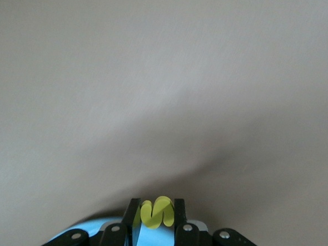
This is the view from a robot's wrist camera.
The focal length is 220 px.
So how far away from us is the spot at <187, 70> in this picture? In cm, please. Digits only.
20.4

Report the depth value at the spot at <70, 170>. In cm, please. Digits only.
21.4

i need the depth for the spot at <69, 75>
In cm, please. Digits only.
20.9

Are the camera and the spot at <130, 49> separated by more than 40 centimetres?
Nope

Give me the range from the camera to the spot at <83, 109>. In cm, please. Digits only.
21.0

Let me know the depth of the spot at <48, 27>. In cm, please. Digits only.
20.7

